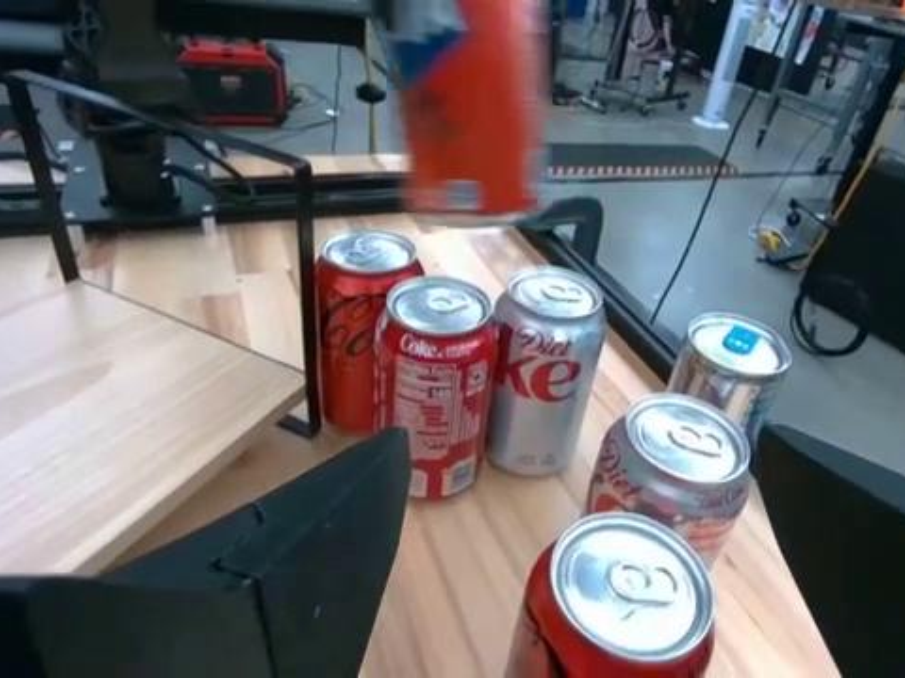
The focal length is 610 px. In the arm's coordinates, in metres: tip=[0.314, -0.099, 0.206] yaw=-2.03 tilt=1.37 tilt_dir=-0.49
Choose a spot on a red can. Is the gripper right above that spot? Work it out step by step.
Red can: at (630, 588)
Going straight down, the gripper lands: below the picture
Error right in the picture ≈ 0.035 m
Error up in the picture ≈ 0.042 m
Picture right, in the arm's axes = (cos(yaw), sin(yaw)) = (cos(-2.03), sin(-2.03)) = (-0.443, -0.896)
Picture up, in the arm's axes = (-sin(yaw), cos(yaw)) = (0.896, -0.443)
Move = error right × picture right + error up × picture up = 0.035 × (-0.443, -0.896) + 0.042 × (0.896, -0.443) = (0.022, -0.050) m
New position = tip + move = (0.314, -0.099) + (0.022, -0.050) = (0.336, -0.149) m
Length of the move = √(0.022² + (-0.050)²) = 0.055 m
Lined up (within 0.02 m)? 0.055 ≥ 0.02, so no
